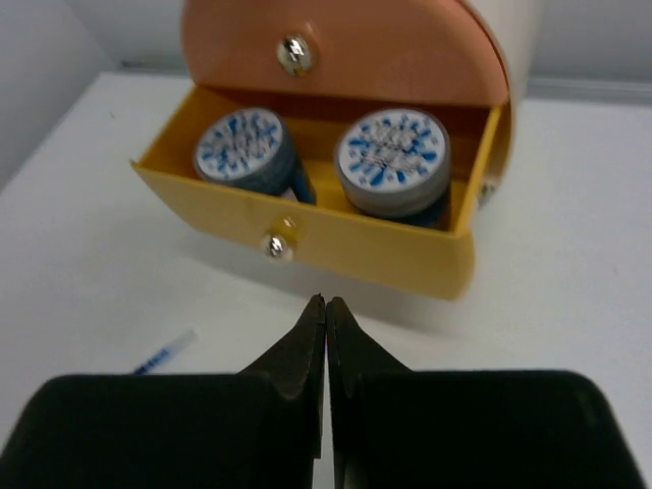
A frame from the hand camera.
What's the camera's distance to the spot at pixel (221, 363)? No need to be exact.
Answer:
Close to 15 inches.
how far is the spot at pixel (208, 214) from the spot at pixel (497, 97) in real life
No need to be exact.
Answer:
Just about 7 inches.
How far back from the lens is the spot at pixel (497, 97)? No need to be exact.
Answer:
About 8 inches from the camera.
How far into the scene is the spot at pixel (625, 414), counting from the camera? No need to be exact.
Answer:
The camera is 11 inches from the spot at pixel (625, 414).
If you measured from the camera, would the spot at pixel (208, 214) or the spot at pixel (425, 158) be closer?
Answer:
It looks like the spot at pixel (425, 158) is nearer.
